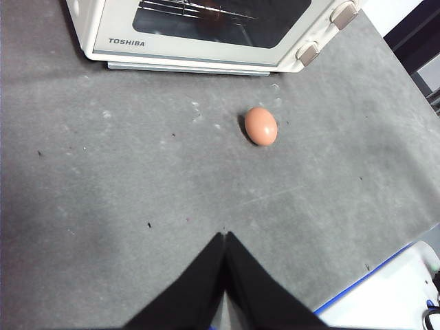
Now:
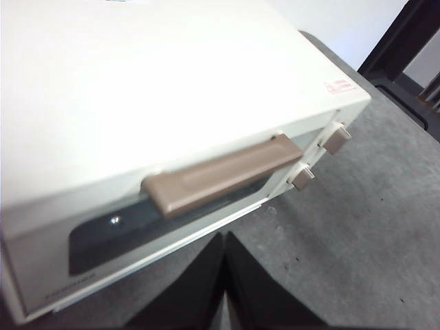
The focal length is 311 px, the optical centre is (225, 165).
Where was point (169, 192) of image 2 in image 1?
out of view
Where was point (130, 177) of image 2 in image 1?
out of view
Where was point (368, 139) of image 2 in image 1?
[368, 75]
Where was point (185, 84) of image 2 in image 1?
out of view
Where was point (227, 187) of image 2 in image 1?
out of view
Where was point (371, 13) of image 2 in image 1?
out of view
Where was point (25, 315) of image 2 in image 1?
[92, 50]
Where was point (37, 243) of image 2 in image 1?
out of view
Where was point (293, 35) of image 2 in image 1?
out of view
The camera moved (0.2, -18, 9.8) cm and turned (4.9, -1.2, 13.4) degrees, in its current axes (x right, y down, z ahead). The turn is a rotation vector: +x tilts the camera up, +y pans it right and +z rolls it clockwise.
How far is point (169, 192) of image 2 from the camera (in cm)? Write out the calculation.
In image 1: out of view, so can't triangulate
Estimated depth ≈ 18.9 cm
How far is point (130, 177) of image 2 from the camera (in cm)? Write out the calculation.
In image 1: out of view, so can't triangulate
Estimated depth ≈ 18.4 cm
